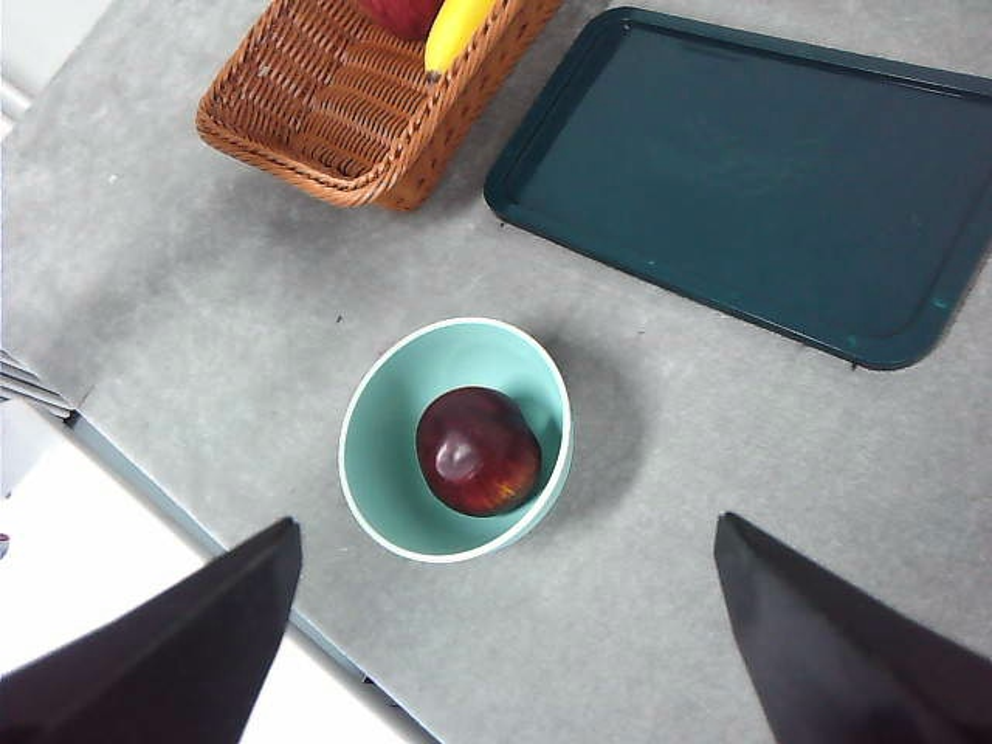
In the gripper frame, the vertical correction needed to align with the yellow banana is 0.110 m up.
The distance separating the dark green tray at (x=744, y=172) from the fingertips is 0.322 m.
Checking the dark maroon plum against the teal bowl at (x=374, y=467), the one nearer my gripper is the dark maroon plum.
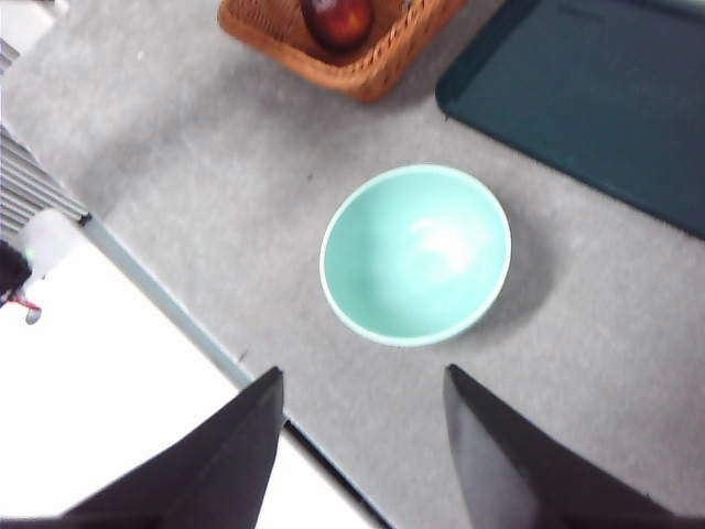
In the gripper frame, the vertical correction needed to align with the dark red fruit is 0.111 m up.
The distance separating the basket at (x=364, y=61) from the fingertips is 0.304 m.
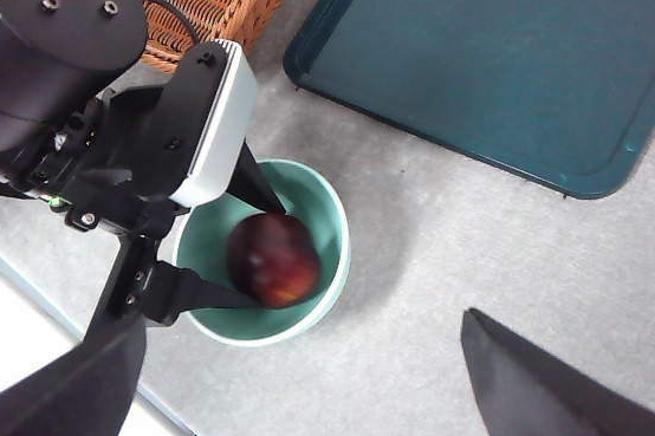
In the gripper frame, the vertical correction needed to align with the dark teal tray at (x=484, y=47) is 0.035 m up.
